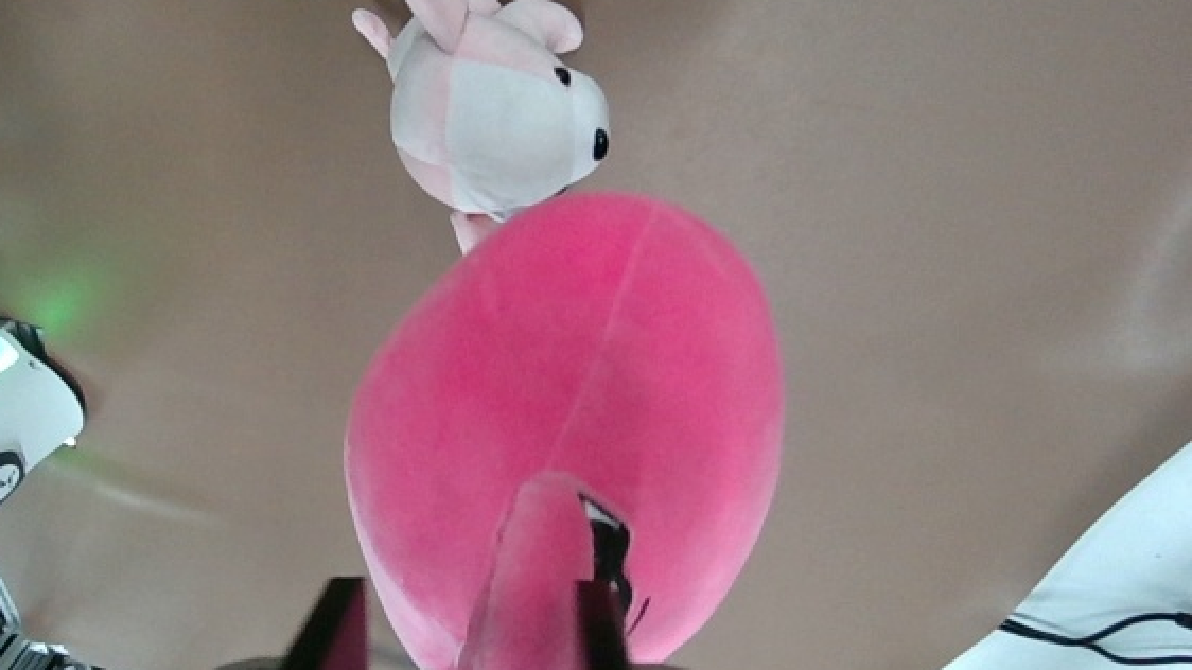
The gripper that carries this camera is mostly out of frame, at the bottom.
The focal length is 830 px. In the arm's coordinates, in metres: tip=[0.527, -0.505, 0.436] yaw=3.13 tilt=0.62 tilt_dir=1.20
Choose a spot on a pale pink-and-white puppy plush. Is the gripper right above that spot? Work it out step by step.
Pale pink-and-white puppy plush: pixel (497, 128)
Spot straight below the gripper: (467, 661)
Offset right in the image ≈ -0.063 m (measured in the arm's xy plane; from this camera angle, the point appears right of the landing spot)
Offset up in the image ≈ -0.002 m
Image right, in the arm's axes = (cos(yaw), sin(yaw)) = (cos(3.13), sin(3.13)) = (-1.000, 0.012)
Image up, in the arm's axes = (-sin(yaw), cos(yaw)) = (-0.012, -1.000)
Move = offset right × image right + offset up × image up = -0.063 × (-1.000, 0.012) + (-0.002) × (-0.012, -1.000) = (0.063, 0.001) m
Target = tip + move = (0.527, -0.505) + (0.063, 0.001) = (0.590, -0.504) m
Distance to move = √(0.063² + 0.001²) = 0.063 m
Lined up (within 0.02 m)? 0.063 ≥ 0.02, so no
